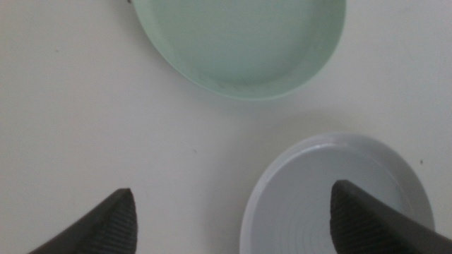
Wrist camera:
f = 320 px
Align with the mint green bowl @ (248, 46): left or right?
right

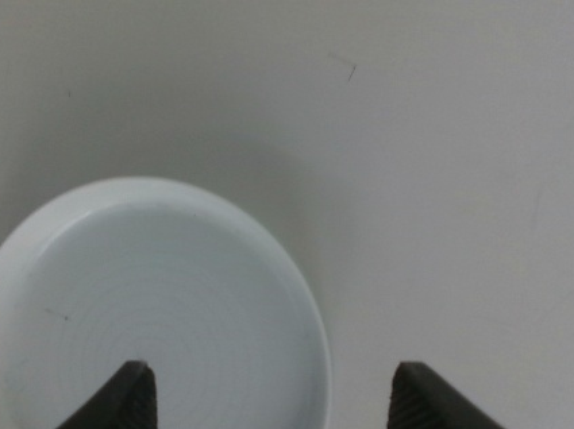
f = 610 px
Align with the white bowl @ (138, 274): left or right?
left

